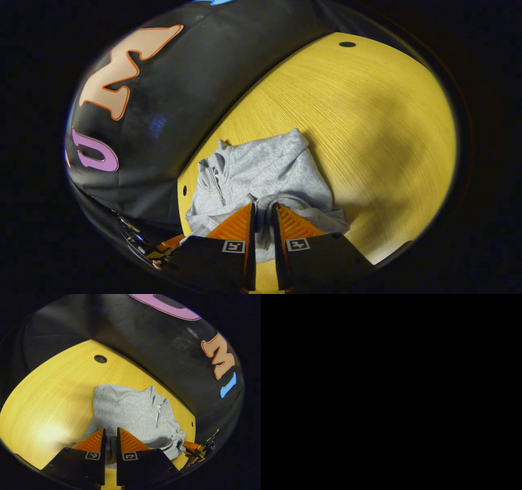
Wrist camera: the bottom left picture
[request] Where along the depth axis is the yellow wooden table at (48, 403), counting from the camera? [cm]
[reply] 13.7cm
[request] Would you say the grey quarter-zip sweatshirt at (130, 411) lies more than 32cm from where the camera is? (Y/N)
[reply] N
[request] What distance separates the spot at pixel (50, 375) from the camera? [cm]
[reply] 16.8cm
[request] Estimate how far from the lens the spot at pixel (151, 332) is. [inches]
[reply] 9.4in
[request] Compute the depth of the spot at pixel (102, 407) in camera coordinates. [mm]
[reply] 202mm
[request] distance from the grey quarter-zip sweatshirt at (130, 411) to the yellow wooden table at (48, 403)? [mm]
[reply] 225mm
